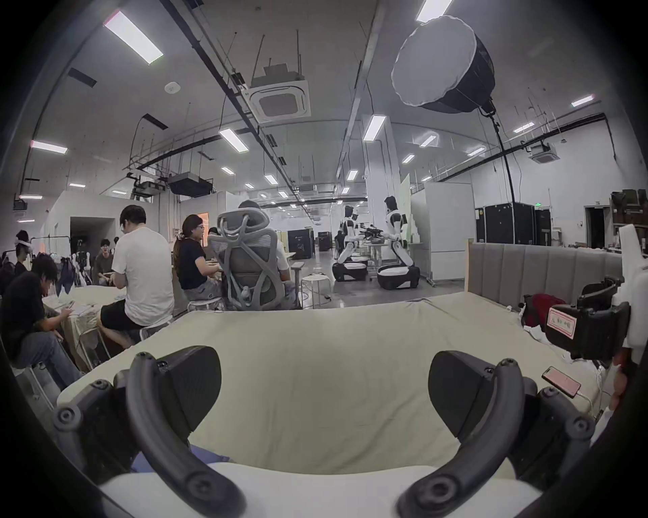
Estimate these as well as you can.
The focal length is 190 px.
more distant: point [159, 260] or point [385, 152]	Point [385, 152].
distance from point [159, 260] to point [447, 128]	8.5 m.
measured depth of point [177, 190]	5.2 m.
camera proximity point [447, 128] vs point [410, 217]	Point [410, 217].
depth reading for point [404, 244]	3.1 m.
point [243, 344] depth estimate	0.7 m.
